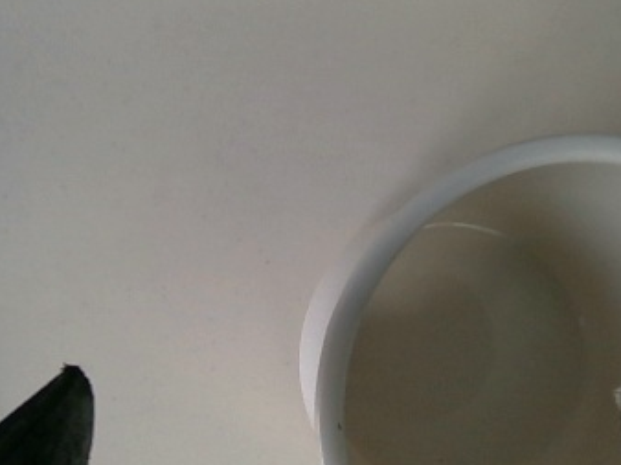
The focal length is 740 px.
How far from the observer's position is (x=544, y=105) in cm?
21.7

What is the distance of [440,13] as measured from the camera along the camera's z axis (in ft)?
0.71

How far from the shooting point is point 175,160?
8.11 inches

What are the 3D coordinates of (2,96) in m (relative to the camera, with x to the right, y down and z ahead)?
(-0.087, -0.038, 0.204)

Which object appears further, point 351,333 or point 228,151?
point 228,151

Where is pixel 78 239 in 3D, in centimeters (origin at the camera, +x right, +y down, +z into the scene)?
(-6.5, 0.2, 20.2)

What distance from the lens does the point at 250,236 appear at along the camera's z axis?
0.21 metres

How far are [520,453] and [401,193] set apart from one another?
8.0cm

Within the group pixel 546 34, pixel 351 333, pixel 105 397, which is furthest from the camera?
pixel 546 34

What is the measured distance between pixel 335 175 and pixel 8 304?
3.84 inches

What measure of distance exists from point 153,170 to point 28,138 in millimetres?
36

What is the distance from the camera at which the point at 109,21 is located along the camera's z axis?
208mm

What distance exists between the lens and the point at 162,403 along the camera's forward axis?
0.655 ft

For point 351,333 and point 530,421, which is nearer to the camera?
point 351,333

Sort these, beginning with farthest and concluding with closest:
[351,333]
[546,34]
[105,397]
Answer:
[546,34], [105,397], [351,333]

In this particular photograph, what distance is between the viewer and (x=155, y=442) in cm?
19.9

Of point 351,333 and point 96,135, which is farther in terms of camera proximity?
point 96,135

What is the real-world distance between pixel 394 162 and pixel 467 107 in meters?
0.03

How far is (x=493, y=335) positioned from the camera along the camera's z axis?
0.21m

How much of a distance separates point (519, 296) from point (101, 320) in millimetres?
117

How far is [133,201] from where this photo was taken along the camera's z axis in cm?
20.4

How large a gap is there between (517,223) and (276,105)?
75 mm

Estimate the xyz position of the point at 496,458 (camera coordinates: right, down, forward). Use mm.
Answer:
(52, 63, 206)
